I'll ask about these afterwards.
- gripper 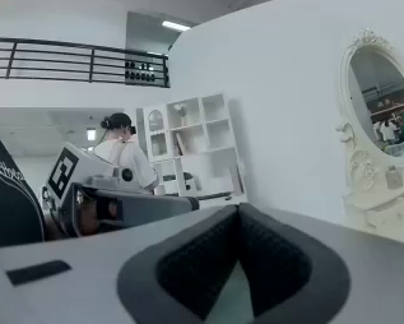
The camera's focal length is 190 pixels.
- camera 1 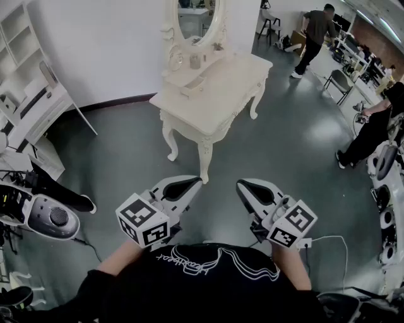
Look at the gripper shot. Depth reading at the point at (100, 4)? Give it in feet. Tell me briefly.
Maybe 10.6 feet.
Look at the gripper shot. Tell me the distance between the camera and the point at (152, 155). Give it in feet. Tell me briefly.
7.3 feet, roughly.
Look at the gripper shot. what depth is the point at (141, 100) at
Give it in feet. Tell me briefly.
11.6 feet, roughly.
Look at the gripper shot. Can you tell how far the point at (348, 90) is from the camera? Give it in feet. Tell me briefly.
2.1 feet from the camera.
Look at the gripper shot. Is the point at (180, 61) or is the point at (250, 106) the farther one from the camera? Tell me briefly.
The point at (180, 61).
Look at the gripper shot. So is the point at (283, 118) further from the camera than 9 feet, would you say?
No
